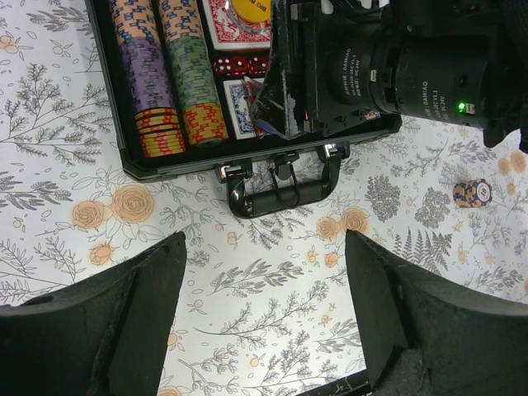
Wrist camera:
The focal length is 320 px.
**Question:** how far r the fingers from the case at [232, 158]
Report lengths in mm. Format: JSON
**Answer:** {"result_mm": 173}

**Question:** how far r the fingers from the handle at [246, 206]
Report lengths in mm. Format: JSON
**Answer:** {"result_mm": 191}

